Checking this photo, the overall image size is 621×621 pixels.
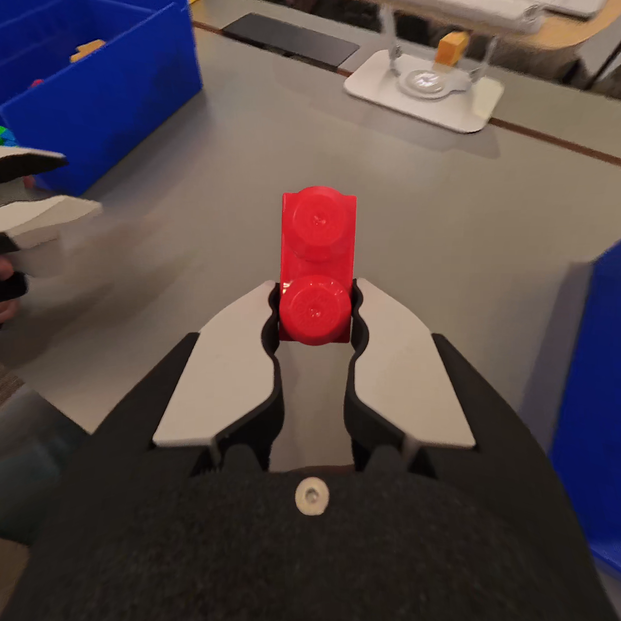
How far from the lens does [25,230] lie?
177 millimetres

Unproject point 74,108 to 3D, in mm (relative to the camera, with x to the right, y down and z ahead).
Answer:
(-241, -208, 284)

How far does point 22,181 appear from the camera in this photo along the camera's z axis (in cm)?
22.0

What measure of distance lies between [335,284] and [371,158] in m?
0.338

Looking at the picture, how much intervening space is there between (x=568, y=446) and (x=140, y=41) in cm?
56.8

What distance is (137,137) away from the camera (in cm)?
36.8

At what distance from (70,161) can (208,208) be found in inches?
5.87

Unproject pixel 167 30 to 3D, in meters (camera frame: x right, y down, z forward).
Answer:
(-0.176, -0.348, 0.339)

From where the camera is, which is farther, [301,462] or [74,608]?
[301,462]

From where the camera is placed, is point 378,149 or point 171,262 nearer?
point 171,262

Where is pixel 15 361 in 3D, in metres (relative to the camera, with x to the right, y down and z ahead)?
(-0.254, 0.043, 0.247)

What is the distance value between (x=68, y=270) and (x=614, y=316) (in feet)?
1.634

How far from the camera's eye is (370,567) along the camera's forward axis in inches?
1.67

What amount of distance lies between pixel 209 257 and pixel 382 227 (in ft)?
0.639

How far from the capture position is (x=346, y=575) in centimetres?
4.2

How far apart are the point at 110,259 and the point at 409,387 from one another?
330 mm

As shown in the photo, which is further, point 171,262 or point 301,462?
point 171,262

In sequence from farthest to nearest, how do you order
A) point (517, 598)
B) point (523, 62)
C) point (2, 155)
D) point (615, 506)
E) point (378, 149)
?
point (523, 62) > point (378, 149) > point (2, 155) > point (615, 506) > point (517, 598)

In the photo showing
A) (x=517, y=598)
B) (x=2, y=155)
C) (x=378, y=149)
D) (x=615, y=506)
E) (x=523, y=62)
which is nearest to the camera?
(x=517, y=598)

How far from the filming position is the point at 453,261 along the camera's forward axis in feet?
0.971

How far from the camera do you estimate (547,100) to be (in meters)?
0.430

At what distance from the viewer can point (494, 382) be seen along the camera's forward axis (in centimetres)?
24.2

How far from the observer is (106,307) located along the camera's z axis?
270 mm
